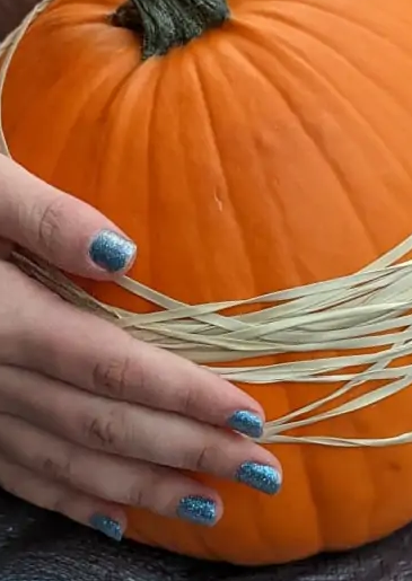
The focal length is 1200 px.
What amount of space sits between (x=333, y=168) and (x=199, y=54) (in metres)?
0.09

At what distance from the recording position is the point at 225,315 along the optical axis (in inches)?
21.5

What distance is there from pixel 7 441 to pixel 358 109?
24 centimetres

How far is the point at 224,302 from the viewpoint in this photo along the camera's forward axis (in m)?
0.54

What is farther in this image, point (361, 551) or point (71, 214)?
point (361, 551)

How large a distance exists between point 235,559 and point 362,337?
16 centimetres

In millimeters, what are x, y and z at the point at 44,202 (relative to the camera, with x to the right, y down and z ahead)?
(-72, -39, 537)

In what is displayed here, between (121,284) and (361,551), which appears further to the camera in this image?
(361,551)

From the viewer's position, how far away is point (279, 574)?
2.18 ft

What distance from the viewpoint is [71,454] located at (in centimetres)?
59

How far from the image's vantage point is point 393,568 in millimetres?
650

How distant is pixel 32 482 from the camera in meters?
0.62

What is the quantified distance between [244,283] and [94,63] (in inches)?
5.4

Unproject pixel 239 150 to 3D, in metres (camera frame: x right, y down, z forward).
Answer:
(0.02, -0.06, 0.55)

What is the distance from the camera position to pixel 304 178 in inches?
21.5

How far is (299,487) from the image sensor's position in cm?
59

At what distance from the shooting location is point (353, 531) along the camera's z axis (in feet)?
2.07

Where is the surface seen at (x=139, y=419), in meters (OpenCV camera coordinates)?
(-0.03, 0.06, 0.55)

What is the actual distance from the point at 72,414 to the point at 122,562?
13cm

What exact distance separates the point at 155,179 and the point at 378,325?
123mm
